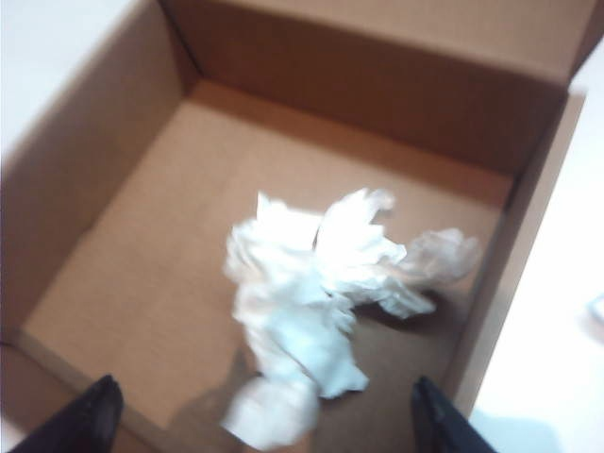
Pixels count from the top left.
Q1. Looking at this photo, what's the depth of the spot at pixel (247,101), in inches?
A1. 10.1

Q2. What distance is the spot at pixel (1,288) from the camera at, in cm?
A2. 20.2

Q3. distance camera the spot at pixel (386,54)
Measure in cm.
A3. 18.0

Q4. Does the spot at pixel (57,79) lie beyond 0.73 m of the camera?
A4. No

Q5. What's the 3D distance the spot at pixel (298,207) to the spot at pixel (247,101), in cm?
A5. 8.0

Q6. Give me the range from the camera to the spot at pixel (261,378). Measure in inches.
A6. 6.7

